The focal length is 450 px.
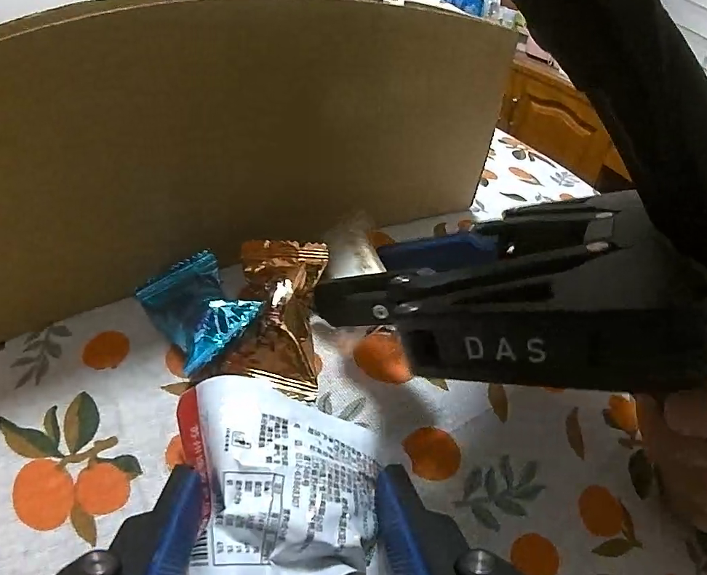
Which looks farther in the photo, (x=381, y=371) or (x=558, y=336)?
(x=381, y=371)

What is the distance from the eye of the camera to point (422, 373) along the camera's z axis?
0.108 meters

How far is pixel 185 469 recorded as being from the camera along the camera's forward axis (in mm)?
100

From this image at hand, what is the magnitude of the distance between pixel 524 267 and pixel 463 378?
0.114ft

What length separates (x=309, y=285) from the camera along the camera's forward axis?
6.76 inches

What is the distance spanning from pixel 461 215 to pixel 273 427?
20.3 centimetres

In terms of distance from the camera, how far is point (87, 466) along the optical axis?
11.7 centimetres

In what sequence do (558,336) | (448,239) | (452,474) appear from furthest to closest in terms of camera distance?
(448,239) > (452,474) > (558,336)

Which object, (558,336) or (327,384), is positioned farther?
(327,384)

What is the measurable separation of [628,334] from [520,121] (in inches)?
58.91

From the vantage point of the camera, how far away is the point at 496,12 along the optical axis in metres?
1.585

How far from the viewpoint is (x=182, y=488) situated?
93mm

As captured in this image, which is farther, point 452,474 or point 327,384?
point 327,384

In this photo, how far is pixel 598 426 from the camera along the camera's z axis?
16.3 cm

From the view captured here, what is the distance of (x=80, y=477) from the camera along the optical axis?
114mm

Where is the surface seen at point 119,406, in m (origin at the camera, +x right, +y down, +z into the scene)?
(-0.081, 0.040, 0.137)

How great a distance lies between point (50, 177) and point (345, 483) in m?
0.138

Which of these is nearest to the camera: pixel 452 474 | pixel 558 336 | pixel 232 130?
pixel 558 336

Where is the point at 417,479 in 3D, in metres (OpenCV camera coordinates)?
(0.022, 0.061, 0.135)

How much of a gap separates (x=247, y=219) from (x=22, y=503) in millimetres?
145

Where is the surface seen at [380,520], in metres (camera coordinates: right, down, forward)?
(0.008, 0.059, 0.105)

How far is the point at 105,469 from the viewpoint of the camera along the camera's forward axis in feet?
0.386
